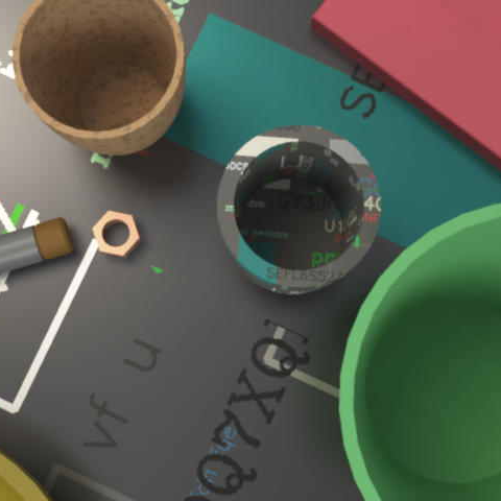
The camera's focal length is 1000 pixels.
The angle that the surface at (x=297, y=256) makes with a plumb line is 90 deg.
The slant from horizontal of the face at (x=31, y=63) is 87 deg.
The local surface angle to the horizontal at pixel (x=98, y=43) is 76 deg.
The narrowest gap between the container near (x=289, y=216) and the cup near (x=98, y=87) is 2.3 cm.
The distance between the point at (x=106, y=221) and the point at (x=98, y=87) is 4.5 cm.
